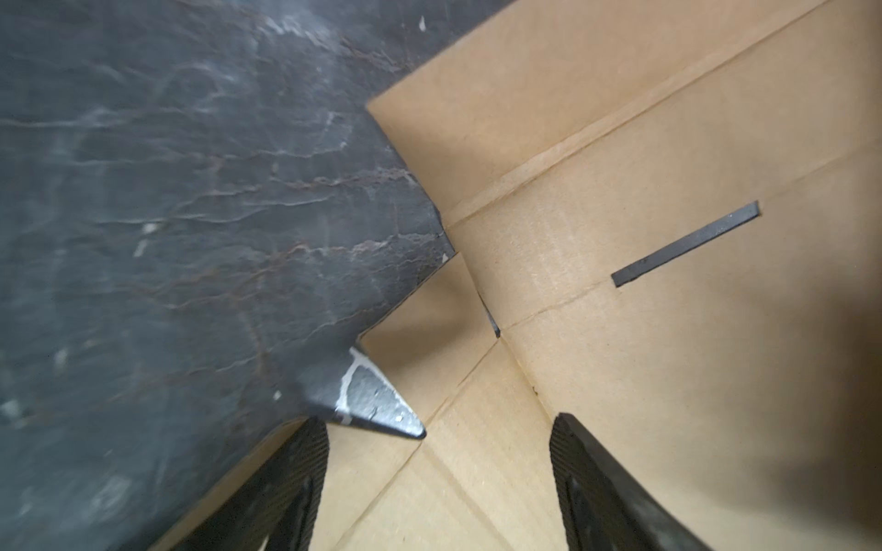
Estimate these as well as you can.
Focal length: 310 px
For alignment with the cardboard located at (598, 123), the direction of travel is right.
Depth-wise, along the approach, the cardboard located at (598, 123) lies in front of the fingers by 5.2 cm.
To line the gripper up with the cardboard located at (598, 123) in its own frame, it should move 5.6 cm right and 8.0 cm up.
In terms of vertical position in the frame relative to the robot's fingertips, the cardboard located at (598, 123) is further up.
